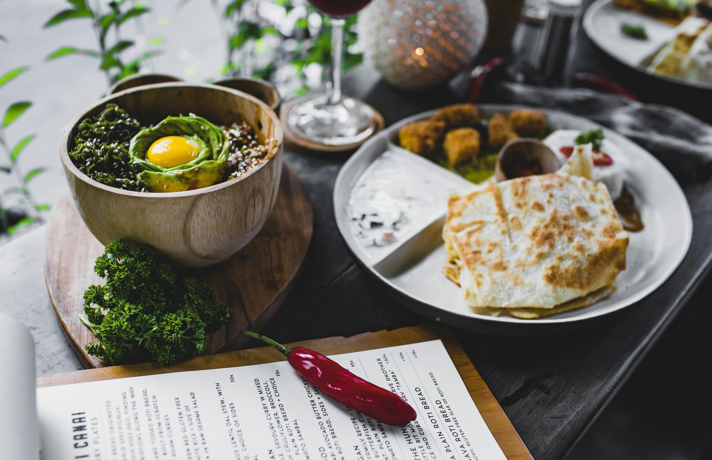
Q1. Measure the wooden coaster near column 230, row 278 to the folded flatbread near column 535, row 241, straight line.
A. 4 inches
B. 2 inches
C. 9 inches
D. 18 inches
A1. C

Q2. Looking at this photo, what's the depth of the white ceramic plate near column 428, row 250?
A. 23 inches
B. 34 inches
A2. A

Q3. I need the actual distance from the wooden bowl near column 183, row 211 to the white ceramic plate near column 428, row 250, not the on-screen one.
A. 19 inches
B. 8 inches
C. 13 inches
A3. B

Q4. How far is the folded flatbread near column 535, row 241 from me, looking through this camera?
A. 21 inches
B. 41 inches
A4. A

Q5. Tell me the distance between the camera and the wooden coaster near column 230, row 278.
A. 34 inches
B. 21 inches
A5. B

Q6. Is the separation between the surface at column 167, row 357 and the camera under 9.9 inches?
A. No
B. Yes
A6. A

